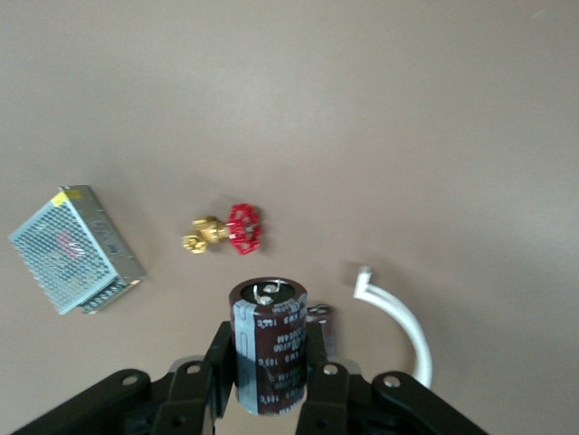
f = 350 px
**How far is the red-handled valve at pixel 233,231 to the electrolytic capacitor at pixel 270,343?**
21.1cm.

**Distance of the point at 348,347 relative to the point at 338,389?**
28.5cm.

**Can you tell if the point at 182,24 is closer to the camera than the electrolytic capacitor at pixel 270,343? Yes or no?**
No.

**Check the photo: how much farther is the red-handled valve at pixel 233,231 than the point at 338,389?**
22.3cm.

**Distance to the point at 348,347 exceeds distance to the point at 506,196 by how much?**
5.5cm.

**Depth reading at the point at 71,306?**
40.3cm.

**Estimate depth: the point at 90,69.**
38.9cm.

